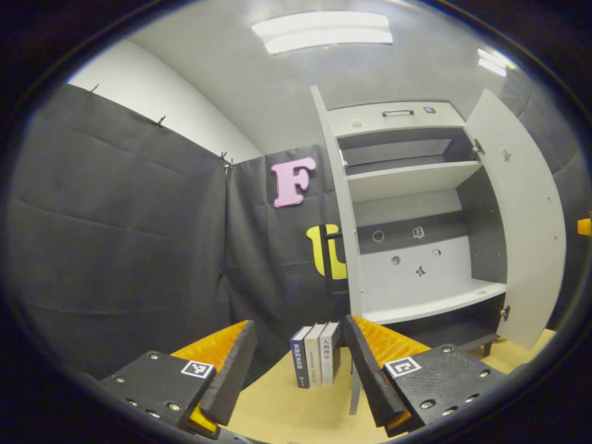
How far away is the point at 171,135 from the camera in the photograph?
3.095 feet

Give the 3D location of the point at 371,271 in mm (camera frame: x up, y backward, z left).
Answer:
(-218, -704, -293)

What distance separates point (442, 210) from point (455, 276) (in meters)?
0.32

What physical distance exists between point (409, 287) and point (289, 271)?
0.66 m

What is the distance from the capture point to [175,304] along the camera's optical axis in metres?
0.77

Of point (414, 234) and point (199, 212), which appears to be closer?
point (414, 234)

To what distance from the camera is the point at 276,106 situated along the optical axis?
195.5 centimetres

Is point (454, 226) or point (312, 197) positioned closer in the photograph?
point (454, 226)

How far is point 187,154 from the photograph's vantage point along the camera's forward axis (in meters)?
1.07

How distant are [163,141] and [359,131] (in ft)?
3.50

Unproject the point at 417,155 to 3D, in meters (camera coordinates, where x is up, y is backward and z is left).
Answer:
(0.344, -0.727, -0.548)

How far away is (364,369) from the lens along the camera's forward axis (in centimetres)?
7.2

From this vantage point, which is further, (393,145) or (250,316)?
(250,316)

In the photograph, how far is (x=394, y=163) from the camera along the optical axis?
77.3 cm

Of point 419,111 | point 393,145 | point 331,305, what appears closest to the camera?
point 419,111

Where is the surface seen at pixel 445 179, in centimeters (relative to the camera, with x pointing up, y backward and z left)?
(18.6, -56.9, -55.9)

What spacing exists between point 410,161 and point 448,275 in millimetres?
592

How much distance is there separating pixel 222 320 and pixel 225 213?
2.576 ft

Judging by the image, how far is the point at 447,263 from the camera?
61.4cm

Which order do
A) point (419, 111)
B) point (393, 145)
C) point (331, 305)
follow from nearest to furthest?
1. point (419, 111)
2. point (393, 145)
3. point (331, 305)

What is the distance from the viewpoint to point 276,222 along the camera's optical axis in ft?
3.83

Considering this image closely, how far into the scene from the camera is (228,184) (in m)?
1.29

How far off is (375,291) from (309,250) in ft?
1.60
